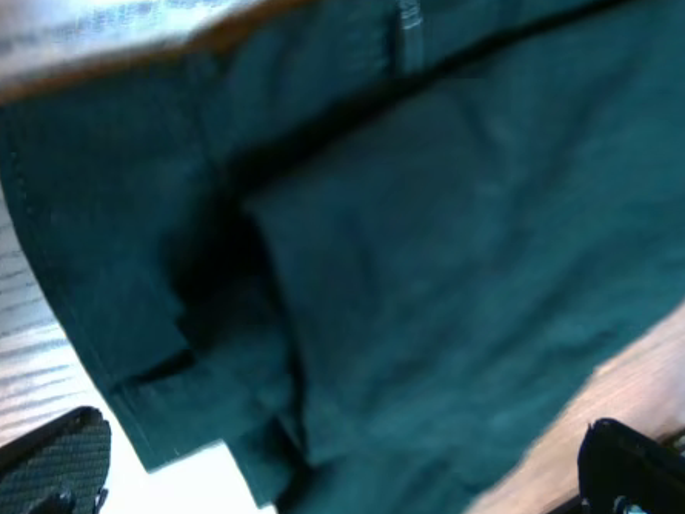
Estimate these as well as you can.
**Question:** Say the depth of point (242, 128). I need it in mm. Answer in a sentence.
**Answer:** It's roughly 138 millimetres from the lens.

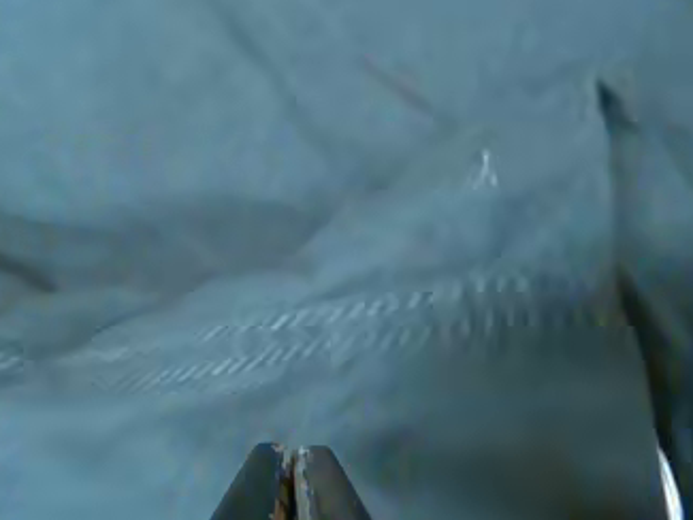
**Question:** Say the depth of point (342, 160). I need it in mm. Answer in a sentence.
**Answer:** It's roughly 184 millimetres from the lens.

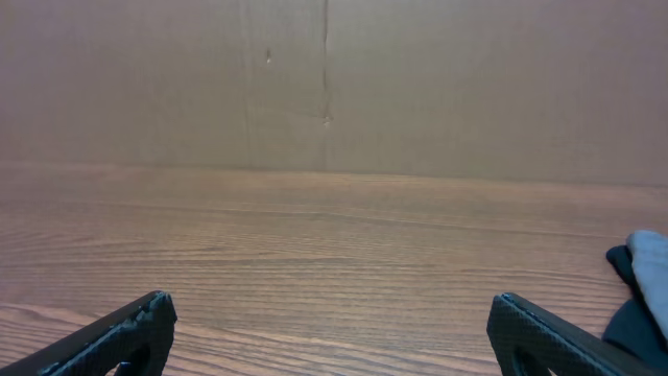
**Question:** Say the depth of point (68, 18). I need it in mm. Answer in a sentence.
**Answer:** It's roughly 598 millimetres from the lens.

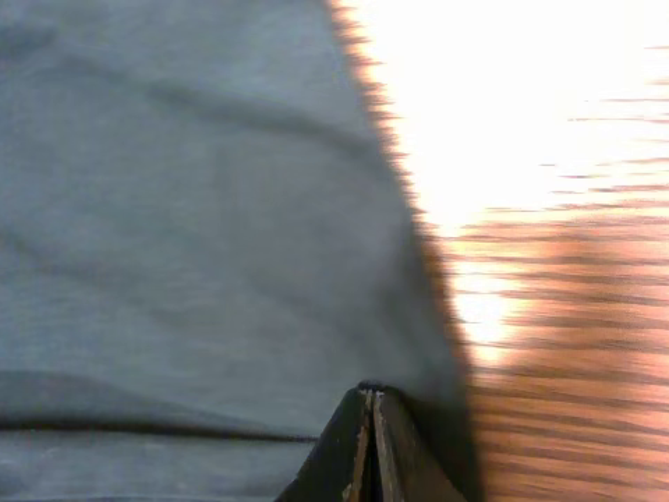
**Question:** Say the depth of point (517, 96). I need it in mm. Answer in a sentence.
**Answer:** It's roughly 94 millimetres from the lens.

